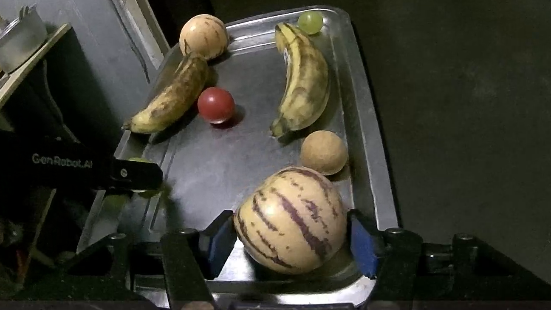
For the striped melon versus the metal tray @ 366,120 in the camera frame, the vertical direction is down.
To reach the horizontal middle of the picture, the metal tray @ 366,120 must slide left.
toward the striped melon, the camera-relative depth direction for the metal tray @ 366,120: closer
